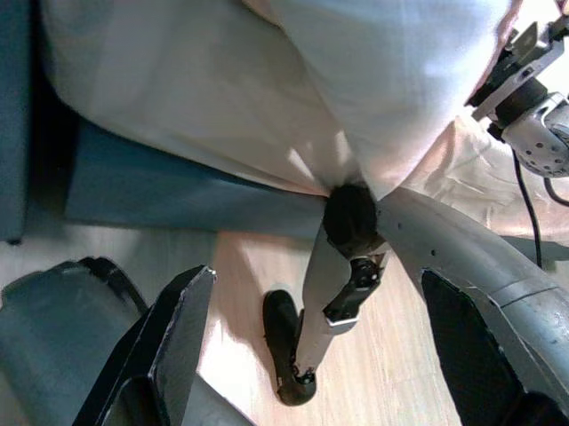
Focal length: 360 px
Measured from the camera, point (332, 167) is 37.2 centimetres away.
Between point (178, 65) and point (414, 260), the lens is nearest to point (178, 65).
Along the camera's viewing axis, point (481, 272) is 24.4 centimetres out.
In the real scene, point (339, 390) and point (481, 272) are separated by 50.1 centimetres, point to point.
